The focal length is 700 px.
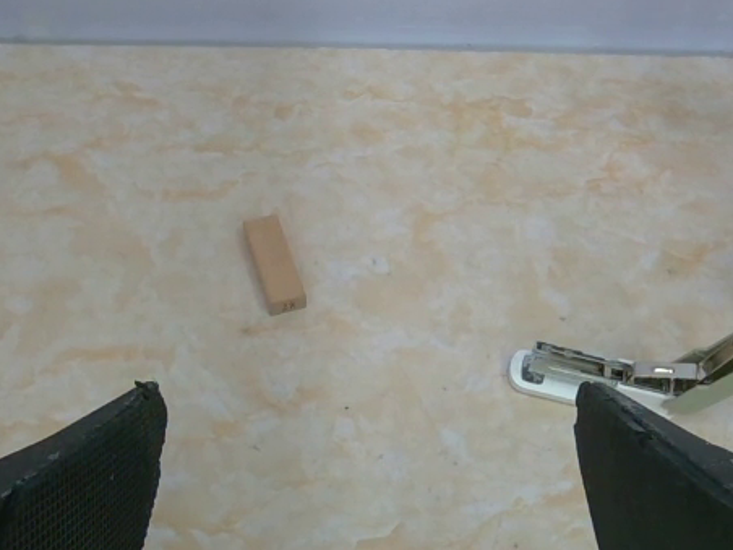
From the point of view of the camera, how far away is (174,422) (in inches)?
16.53

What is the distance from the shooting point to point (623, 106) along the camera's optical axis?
63.2 centimetres

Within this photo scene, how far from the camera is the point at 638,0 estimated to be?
66.9 centimetres

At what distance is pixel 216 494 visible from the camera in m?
0.394

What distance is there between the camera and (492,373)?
453mm

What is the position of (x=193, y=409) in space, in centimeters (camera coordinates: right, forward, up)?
(-10.6, 42.5, -8.3)

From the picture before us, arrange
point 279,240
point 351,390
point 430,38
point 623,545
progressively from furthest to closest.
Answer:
point 430,38, point 279,240, point 351,390, point 623,545

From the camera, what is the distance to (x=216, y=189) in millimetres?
541

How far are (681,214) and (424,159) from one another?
8.19 inches

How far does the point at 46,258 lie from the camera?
0.490m

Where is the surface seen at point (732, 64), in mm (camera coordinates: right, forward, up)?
(354, 682, 204)

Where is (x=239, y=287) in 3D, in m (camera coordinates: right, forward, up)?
(-0.087, 0.484, -0.010)

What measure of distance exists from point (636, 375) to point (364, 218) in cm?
22.4

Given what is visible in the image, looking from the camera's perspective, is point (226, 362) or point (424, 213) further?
point (424, 213)

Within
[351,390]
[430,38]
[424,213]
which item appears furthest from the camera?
[430,38]

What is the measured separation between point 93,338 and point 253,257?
4.62 inches

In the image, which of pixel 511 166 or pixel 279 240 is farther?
pixel 511 166

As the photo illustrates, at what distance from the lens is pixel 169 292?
47.8 cm

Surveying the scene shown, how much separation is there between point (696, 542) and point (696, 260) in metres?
0.478

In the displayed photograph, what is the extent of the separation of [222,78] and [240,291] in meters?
0.233

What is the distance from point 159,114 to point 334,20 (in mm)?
194

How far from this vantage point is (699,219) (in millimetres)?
549

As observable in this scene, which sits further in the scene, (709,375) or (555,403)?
(555,403)
